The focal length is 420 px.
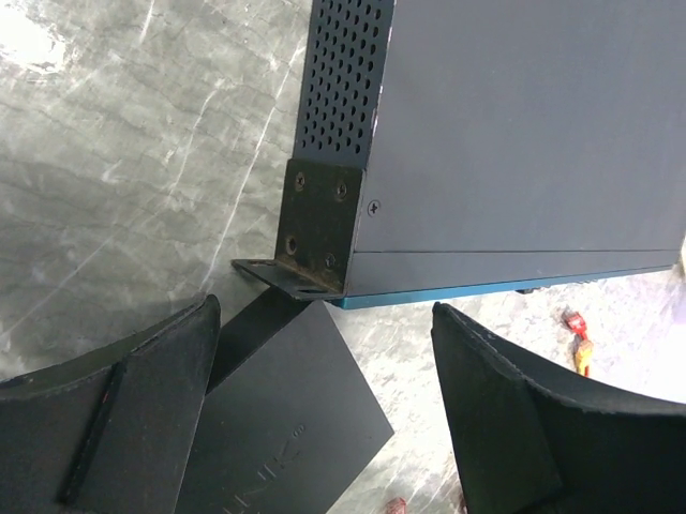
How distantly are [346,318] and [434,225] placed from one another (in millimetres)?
70

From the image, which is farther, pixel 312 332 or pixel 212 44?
pixel 312 332

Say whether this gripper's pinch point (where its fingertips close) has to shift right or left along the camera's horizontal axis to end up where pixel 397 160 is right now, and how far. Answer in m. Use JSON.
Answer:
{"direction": "right", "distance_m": 0.024}

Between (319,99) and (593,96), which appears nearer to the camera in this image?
(319,99)

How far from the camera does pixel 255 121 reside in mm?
148

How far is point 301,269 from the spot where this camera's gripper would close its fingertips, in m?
0.02

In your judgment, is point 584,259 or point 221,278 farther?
point 584,259

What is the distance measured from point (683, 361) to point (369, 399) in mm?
789

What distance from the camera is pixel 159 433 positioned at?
0.10 meters

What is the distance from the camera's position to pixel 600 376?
1.672 feet

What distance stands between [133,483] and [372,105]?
0.379ft

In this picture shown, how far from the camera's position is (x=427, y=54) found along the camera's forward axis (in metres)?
0.13

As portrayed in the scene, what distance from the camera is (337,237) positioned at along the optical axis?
0.14 meters

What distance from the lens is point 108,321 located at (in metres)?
0.13

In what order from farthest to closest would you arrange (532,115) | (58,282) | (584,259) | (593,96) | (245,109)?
(584,259)
(593,96)
(532,115)
(245,109)
(58,282)

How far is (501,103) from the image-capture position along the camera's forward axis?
16.5 centimetres

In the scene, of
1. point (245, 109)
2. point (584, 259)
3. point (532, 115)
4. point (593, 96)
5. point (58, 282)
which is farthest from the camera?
point (584, 259)

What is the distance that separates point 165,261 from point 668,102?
0.34 meters

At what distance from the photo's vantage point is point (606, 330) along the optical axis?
1.557 feet

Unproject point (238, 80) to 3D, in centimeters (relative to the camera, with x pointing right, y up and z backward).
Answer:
(-3.5, 6.0, -14.0)

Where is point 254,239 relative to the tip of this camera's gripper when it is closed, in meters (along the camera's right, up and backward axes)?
(-0.027, 0.025, -0.011)

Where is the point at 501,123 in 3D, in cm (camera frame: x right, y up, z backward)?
(6.4, 5.5, -16.8)

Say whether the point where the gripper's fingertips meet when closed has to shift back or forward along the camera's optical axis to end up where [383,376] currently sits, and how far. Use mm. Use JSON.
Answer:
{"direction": "forward", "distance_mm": 83}

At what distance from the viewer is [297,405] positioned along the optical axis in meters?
0.16

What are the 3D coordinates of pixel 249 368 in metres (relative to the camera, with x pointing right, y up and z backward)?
(-0.031, -0.037, -0.143)

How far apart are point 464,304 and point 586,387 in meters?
0.20

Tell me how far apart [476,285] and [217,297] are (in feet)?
0.36
